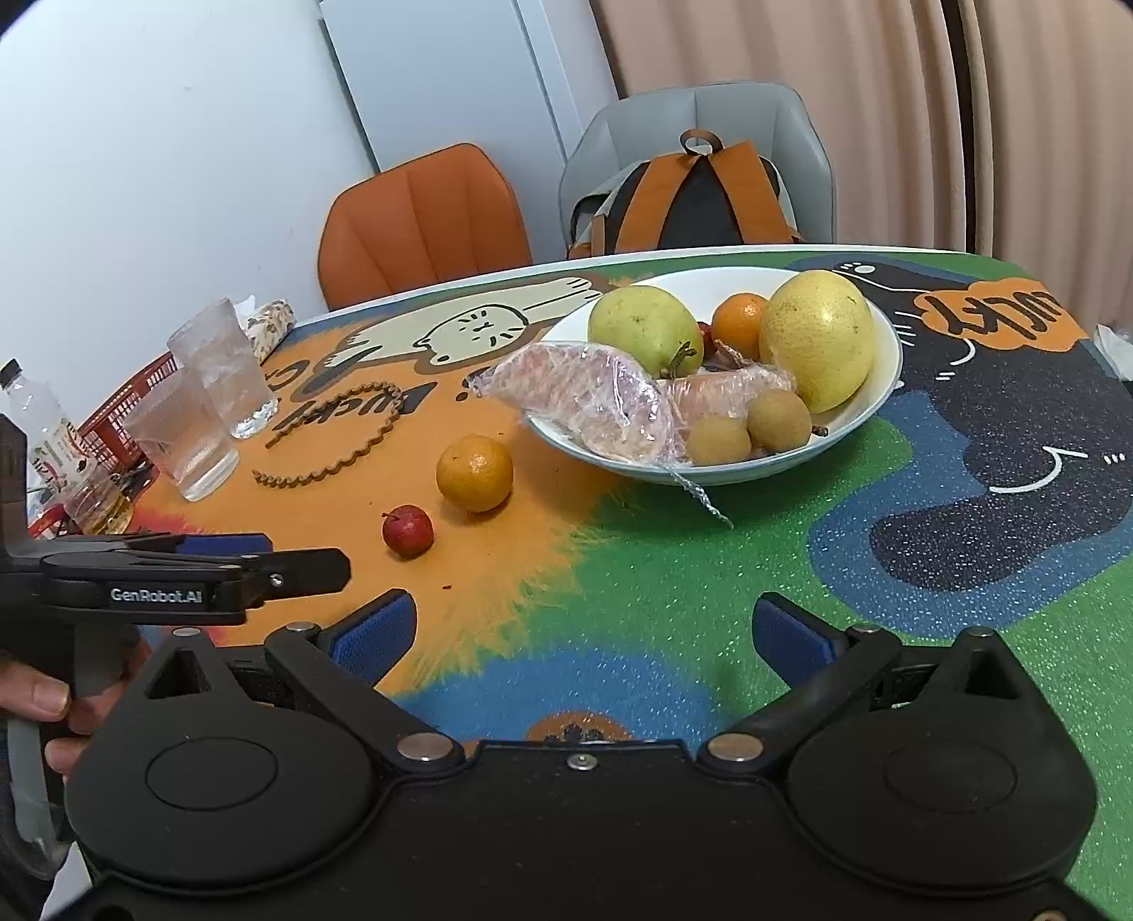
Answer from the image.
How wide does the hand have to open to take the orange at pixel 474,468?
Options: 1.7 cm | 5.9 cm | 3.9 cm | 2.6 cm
3.9 cm
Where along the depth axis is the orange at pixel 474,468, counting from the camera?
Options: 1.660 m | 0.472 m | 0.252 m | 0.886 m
0.252 m
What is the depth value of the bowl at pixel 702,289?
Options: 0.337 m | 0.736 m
0.337 m
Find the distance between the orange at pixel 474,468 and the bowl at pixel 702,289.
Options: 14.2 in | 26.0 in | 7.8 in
7.8 in
